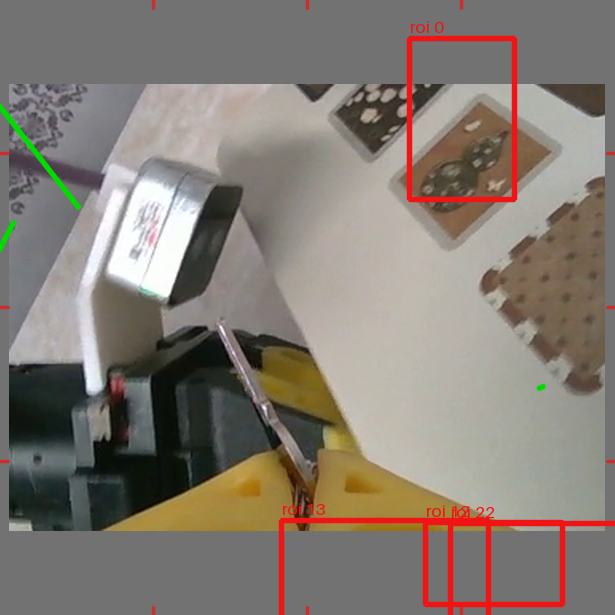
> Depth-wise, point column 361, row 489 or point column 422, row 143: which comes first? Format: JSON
{"answer": "point column 361, row 489"}
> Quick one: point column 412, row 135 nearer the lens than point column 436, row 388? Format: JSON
{"answer": false}
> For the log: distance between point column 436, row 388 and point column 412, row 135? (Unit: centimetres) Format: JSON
{"answer_cm": 8.5}
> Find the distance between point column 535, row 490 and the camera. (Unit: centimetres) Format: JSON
{"answer_cm": 13.6}
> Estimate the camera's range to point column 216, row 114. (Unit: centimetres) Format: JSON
{"answer_cm": 51.5}
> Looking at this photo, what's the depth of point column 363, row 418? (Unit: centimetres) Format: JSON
{"answer_cm": 17.0}
